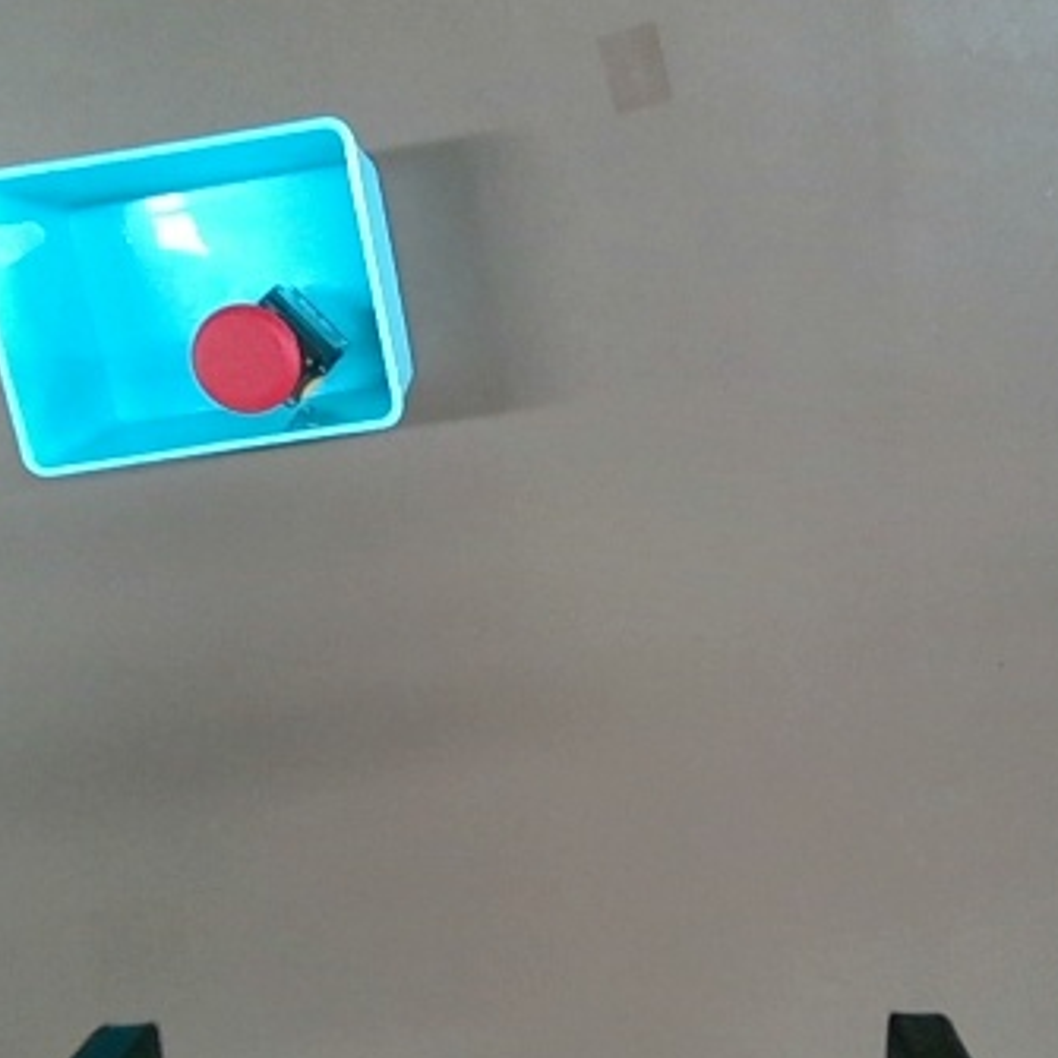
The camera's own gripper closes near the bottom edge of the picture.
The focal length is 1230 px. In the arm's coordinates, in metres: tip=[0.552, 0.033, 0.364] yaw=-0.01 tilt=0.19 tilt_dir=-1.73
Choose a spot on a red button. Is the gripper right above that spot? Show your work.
Red button: pixel (244, 352)
Spot straight below the gripper: (608, 489)
Error right in the picture ≈ -0.125 m
Error up in the picture ≈ 0.068 m
Picture right, in the arm's axes = (cos(yaw), sin(yaw)) = (cos(-0.01), sin(-0.01)) = (1.000, -0.010)
Picture up, in the arm's axes = (-sin(yaw), cos(yaw)) = (0.010, 1.000)
Move = error right × picture right + error up × picture up = -0.125 × (1.000, -0.010) + 0.068 × (0.010, 1.000) = (-0.124, 0.069) m
Goal = tip + move = (0.552, 0.033) + (-0.124, 0.069) = (0.428, 0.102) m
Length of the move = √((-0.124)² + 0.069²) = 0.142 m
Lined up (within 0.02 m)? 0.142 ≥ 0.02, so no
